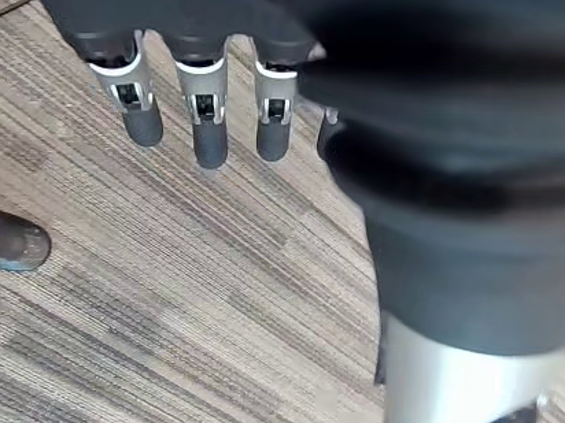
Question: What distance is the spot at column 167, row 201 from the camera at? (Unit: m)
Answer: 0.581 metres

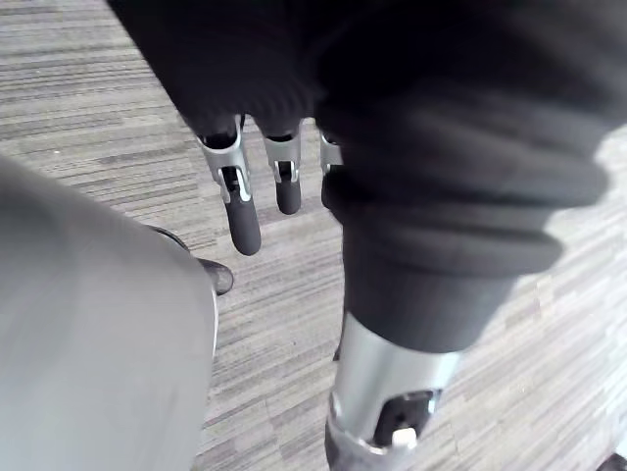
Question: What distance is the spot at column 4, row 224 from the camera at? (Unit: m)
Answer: 0.093 metres

